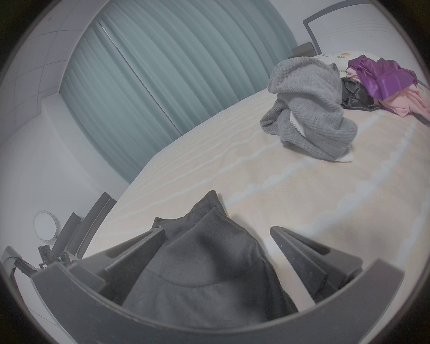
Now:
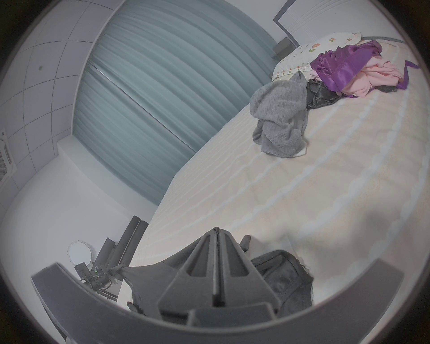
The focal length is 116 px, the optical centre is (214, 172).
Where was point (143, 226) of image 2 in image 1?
[111, 204]
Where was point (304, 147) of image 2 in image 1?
[350, 151]
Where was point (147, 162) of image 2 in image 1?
[127, 136]
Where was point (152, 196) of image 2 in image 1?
[126, 173]
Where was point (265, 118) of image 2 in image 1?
[299, 90]
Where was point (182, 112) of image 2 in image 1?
[178, 88]
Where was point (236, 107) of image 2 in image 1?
[237, 97]
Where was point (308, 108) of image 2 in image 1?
[340, 106]
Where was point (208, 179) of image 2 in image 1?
[187, 167]
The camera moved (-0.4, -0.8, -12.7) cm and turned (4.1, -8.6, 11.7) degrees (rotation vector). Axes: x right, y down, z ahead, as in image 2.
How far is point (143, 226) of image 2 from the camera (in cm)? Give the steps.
Match in image 1: (111, 204)
Lens distortion: too large to triangulate
Estimated depth ≈ 189.8 cm
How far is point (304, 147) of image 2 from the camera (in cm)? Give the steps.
Match in image 1: (350, 151)
Lens distortion: too large to triangulate
Estimated depth ≈ 19.5 cm
